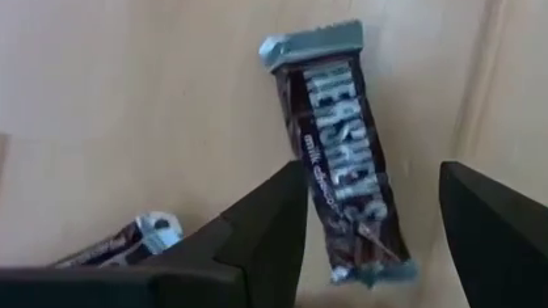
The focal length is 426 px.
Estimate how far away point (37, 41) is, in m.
0.129
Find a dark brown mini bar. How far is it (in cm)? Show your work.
Pixel: (340, 160)
Edges: (308, 30), (363, 282)
Size in the image = √((363 - 308)² + (282 - 30)²) = 258 px
Physical size ≈ 8.1 cm
Distance = focal length × physical size / size in the image = 426 × 8.1 / 258 = 13.4 cm
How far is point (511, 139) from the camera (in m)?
0.147
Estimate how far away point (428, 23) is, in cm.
13.9
